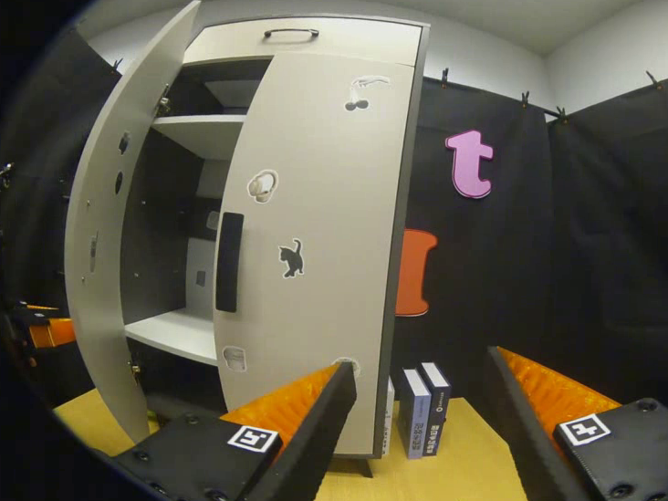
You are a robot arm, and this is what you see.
1. the depth at the spot at <640, 276>?
It's roughly 20.4 inches from the lens.
2. Pick the farther one: the spot at <552, 147> or the spot at <362, 215>.
My answer is the spot at <552, 147>.
3. Answer this for the image: the spot at <541, 132> closer to the camera than the spot at <315, 41>? Write 1 for yes and 0 for no.
0
4. How far is the spot at <495, 181> from me, looking through this camera?
Roughly 36.0 inches from the viewpoint.
5. camera to the spot at <491, 414> distance pls
About 34.8 inches from the camera.
6. Give the 3D distance separating the spot at <315, 41> and the spot at <640, 276>.
Just about 45.1 inches.
